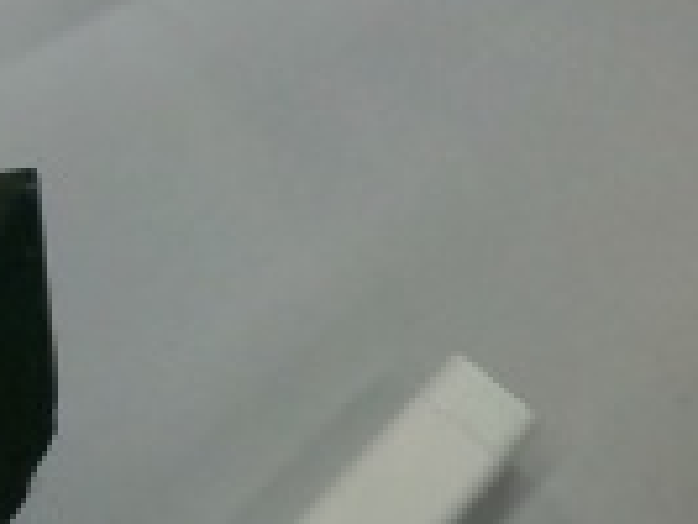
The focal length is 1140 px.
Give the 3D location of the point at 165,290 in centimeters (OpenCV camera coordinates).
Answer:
(-3.6, 0.5, 22.8)

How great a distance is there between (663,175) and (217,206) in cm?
10.1

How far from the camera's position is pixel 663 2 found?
28.7cm

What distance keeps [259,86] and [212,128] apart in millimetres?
16

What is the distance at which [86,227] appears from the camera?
234 mm

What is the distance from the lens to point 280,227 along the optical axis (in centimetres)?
23.9

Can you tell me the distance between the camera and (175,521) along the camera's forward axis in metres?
0.205

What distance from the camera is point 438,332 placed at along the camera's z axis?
230 mm

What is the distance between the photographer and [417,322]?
231mm

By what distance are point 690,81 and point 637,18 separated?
22mm

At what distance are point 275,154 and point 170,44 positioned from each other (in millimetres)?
39

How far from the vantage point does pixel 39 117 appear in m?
0.246

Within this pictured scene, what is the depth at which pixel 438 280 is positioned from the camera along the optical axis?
0.776 feet

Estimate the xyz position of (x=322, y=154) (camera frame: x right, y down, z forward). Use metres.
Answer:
(-0.006, -0.024, 0.250)

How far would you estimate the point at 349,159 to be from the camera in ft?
0.820

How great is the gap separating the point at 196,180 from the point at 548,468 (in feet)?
0.305

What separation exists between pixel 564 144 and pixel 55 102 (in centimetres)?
11.4

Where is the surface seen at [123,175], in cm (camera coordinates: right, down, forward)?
(-4.7, -1.9, 24.1)
